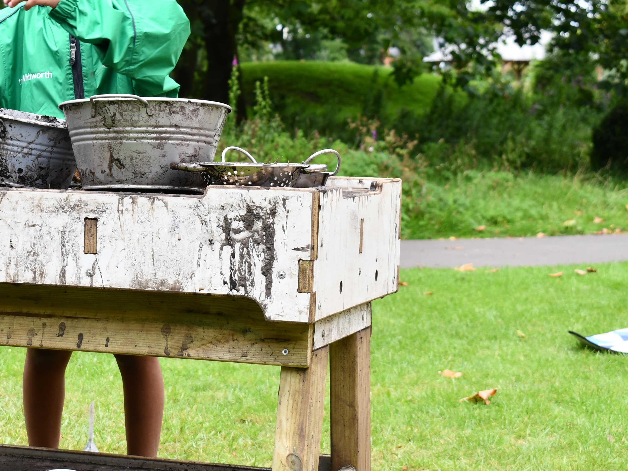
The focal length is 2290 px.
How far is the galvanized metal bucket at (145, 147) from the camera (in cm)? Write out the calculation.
Edge pixels: (59, 106), (230, 107)
Physical size ≈ 33.8 cm
Size in the image = √((230 − 59)² + (107 − 106)²) = 171 px
Depth = focal length × physical size / size in the image = 2290 × 33.8 / 171 = 452.6 cm
